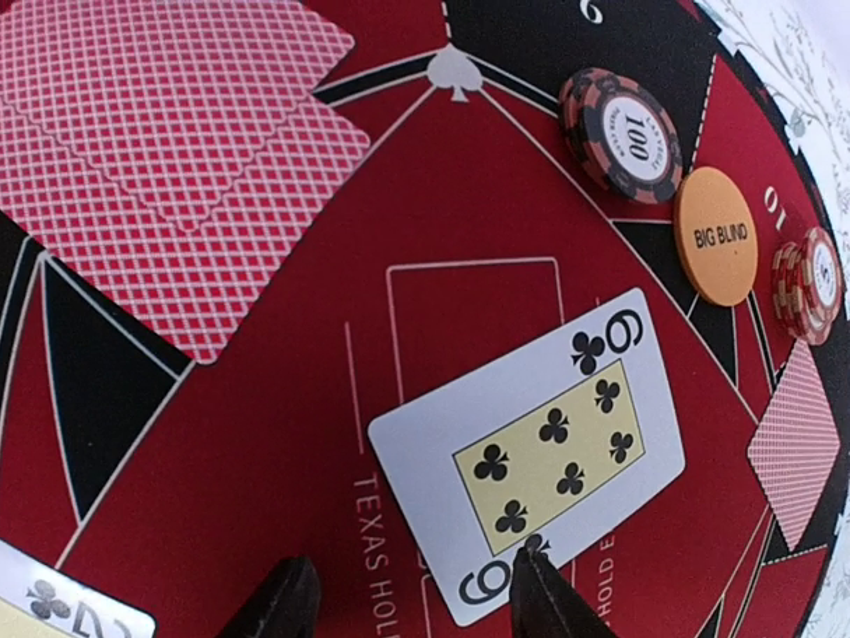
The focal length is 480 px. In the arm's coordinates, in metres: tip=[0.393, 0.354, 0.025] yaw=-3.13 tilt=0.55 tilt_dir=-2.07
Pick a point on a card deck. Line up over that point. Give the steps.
Card deck: at (540, 448)
Where the gripper would land: (397, 557)
Error right in the image ≈ 0.038 m
Error up in the image ≈ 0.023 m
Image right, in the arm's axes = (cos(yaw), sin(yaw)) = (cos(-3.13), sin(-3.13)) = (-1.000, -0.012)
Image up, in the arm's axes = (-sin(yaw), cos(yaw)) = (0.012, -1.000)
Move = error right × image right + error up × image up = 0.038 × (-1.000, -0.012) + 0.023 × (0.012, -1.000) = (-0.038, -0.023) m
Goal = tip + move = (0.393, 0.354) + (-0.038, -0.023) = (0.355, 0.331) m
Distance to move = √((-0.038)² + (-0.023)²) = 0.044 m
Lined up already (within 0.02 m)? 0.044 ≥ 0.02, so no
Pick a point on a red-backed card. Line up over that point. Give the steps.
Red-backed card: at (165, 94)
Where the gripper would land: (397, 557)
Error right in the image ≈ -0.053 m
Error up in the image ≈ 0.108 m
Image right, in the arm's axes = (cos(yaw), sin(yaw)) = (cos(-3.13), sin(-3.13)) = (-1.000, -0.012)
Image up, in the arm's axes = (-sin(yaw), cos(yaw)) = (0.012, -1.000)
Move = error right × image right + error up × image up = -0.053 × (-1.000, -0.012) + 0.108 × (0.012, -1.000) = (0.054, -0.107) m
Goal = tip + move = (0.393, 0.354) + (0.054, -0.107) = (0.447, 0.247) m
Distance to move = √(0.054² + (-0.107)²) = 0.120 m
Lined up already (within 0.02 m)? 0.120 ≥ 0.02, so no
